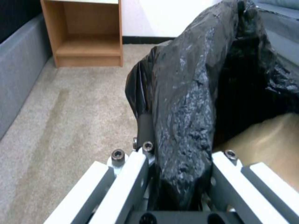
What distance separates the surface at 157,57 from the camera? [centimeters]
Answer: 13.9 cm
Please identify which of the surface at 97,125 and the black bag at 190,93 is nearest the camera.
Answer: the black bag at 190,93
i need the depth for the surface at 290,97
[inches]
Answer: 6.7 in
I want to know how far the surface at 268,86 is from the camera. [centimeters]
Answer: 17.5 cm
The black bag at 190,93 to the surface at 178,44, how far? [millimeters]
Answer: 39 mm
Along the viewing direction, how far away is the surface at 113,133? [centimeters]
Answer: 61.6 cm
